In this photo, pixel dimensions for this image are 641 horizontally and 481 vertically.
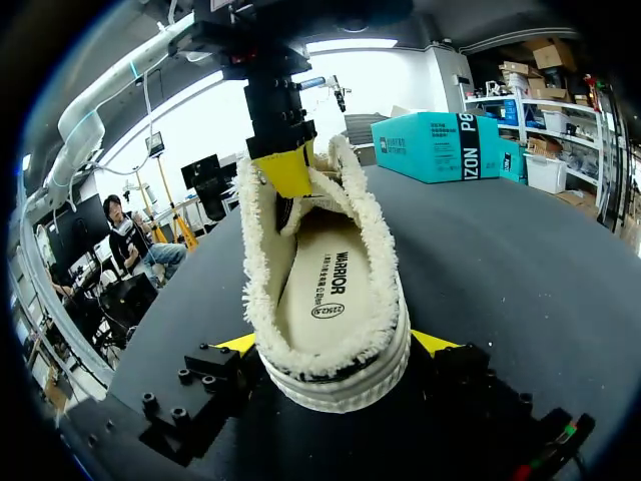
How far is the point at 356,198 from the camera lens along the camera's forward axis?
0.335 ft

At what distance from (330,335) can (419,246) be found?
0.459 feet

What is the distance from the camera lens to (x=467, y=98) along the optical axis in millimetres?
2100

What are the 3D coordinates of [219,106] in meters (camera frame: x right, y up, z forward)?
(-1.906, 2.473, 2.469)

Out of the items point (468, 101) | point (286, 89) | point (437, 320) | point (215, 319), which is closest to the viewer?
point (286, 89)

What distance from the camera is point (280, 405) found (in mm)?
84

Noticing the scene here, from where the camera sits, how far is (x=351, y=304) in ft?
0.30

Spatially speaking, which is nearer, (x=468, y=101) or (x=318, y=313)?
(x=318, y=313)

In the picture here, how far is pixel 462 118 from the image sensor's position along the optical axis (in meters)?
0.30

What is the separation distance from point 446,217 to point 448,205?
47mm

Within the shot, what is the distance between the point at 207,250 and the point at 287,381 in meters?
0.29

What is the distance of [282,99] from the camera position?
83 millimetres

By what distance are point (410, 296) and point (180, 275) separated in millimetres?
282

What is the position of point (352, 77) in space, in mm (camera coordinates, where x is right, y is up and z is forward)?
(273, 2748, 2395)

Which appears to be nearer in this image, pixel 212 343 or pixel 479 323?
pixel 479 323

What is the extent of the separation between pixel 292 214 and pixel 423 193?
267 mm

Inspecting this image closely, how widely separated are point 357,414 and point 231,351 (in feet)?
0.20

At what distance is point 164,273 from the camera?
1.61 m

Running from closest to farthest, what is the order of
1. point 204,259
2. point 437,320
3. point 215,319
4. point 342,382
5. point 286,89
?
point 342,382, point 286,89, point 437,320, point 215,319, point 204,259

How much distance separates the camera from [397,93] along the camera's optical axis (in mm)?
2520

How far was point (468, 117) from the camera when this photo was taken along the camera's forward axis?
0.30 metres

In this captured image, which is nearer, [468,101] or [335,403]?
[335,403]

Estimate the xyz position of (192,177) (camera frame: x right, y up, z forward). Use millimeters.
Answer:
(-2041, 1117, 2390)
